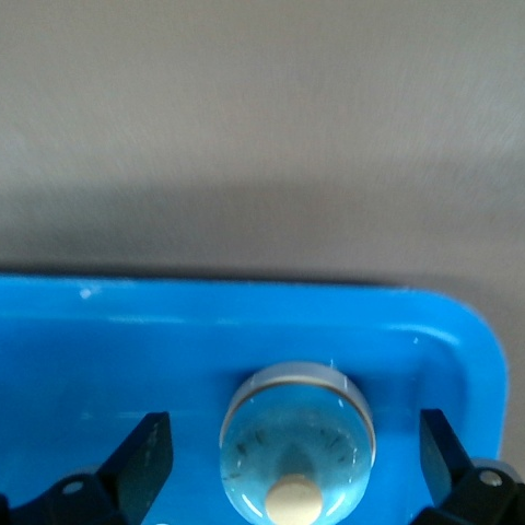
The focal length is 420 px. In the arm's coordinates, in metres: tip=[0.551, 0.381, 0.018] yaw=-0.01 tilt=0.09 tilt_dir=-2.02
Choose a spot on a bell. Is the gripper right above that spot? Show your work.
Bell: pixel (296, 441)
Going straight down, the gripper lands at: (295, 418)
Offset right in the image ≈ 0.003 m
Offset up in the image ≈ 0.002 m
Image right, in the arm's axes = (cos(yaw), sin(yaw)) = (cos(-0.01), sin(-0.01)) = (1.000, -0.010)
Image up, in the arm's axes = (-sin(yaw), cos(yaw)) = (0.010, 1.000)
Move = offset right × image right + offset up × image up = 0.003 × (1.000, -0.010) + 0.002 × (0.010, 1.000) = (0.003, 0.002) m
Goal = tip + move = (0.551, 0.381) + (0.003, 0.002) = (0.554, 0.383) m
Distance to move = √(0.003² + 0.002²) = 0.004 m
Lined up (within 0.02 m)? 0.004 < 0.02, so yes
